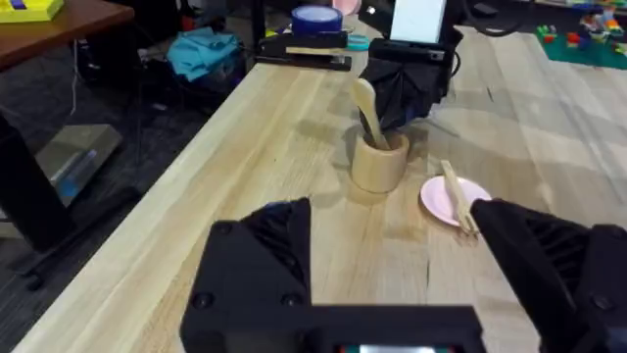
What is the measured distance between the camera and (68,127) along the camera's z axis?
5.714ft

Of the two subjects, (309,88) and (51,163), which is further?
(51,163)

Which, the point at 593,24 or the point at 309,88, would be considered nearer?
the point at 309,88

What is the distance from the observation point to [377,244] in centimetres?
36.7

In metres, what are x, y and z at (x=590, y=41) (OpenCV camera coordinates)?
(0.617, -0.305, 0.787)

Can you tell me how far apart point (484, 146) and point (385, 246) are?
0.786ft

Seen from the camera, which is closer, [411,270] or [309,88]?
[411,270]

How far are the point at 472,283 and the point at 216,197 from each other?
0.28 m

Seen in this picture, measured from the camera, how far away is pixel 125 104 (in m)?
2.15

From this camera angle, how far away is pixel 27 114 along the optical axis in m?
2.08

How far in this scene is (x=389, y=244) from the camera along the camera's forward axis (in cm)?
36.7

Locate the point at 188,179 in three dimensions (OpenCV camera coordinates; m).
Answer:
(-0.148, 0.000, 0.432)

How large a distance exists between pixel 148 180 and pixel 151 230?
1.43 meters

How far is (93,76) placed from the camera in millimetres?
2285

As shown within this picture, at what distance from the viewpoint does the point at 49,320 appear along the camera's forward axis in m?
0.30

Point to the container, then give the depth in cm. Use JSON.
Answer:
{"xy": [378, 163], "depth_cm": 39.5}

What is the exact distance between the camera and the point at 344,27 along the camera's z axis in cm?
80.8

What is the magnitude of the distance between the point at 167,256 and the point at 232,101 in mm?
298
